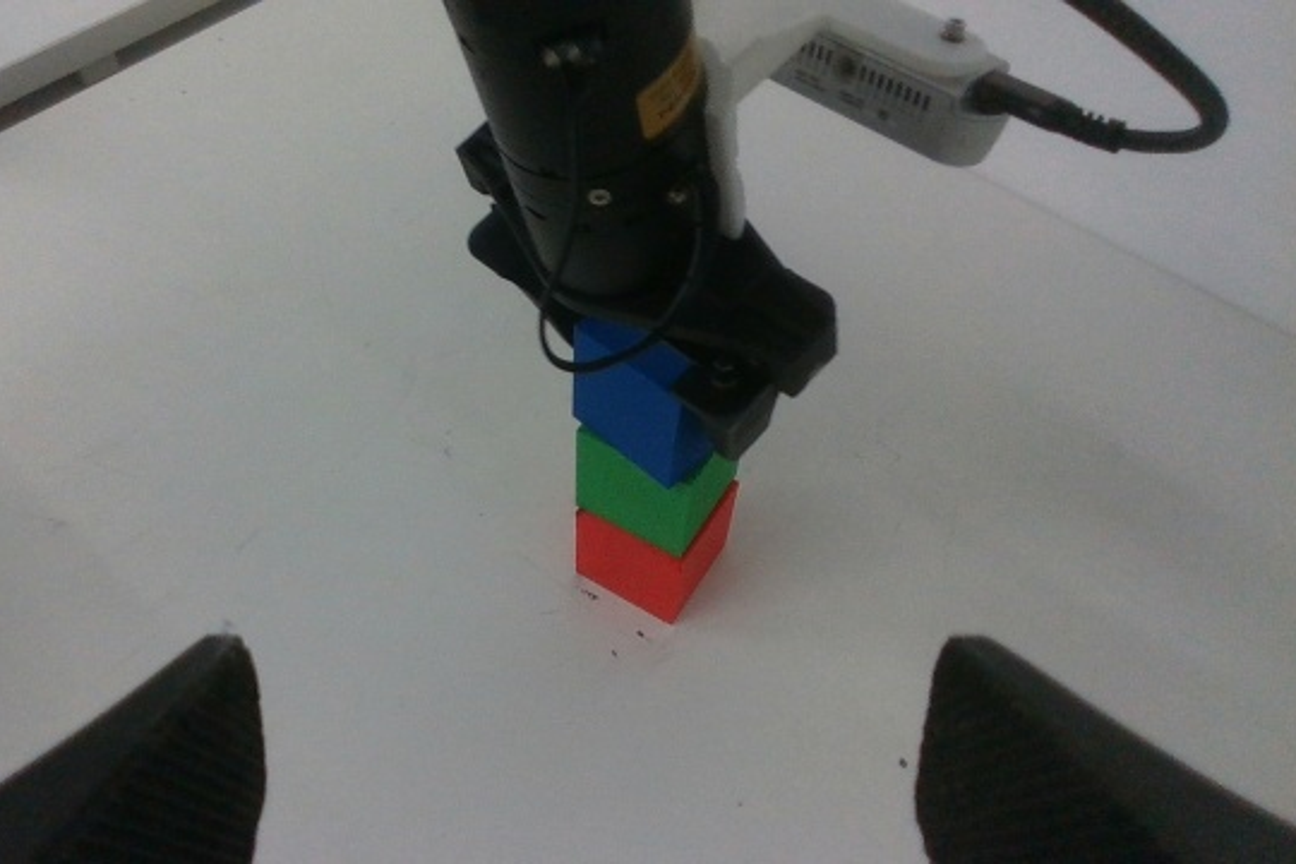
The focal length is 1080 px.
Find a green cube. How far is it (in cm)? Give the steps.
Location: (658, 512)
Edges: (576, 481), (710, 508)
Apparent size = sqrt((710 - 576)^2 + (508 - 481)^2) = 137 px
Actual size: about 5.4 cm
Distance from the camera = focal length * actual size / apparent size = 1080 * 5.4 / 137 = 42.6 cm
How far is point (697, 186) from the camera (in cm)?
28.2
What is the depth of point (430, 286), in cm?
60.7
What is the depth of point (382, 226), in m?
0.64
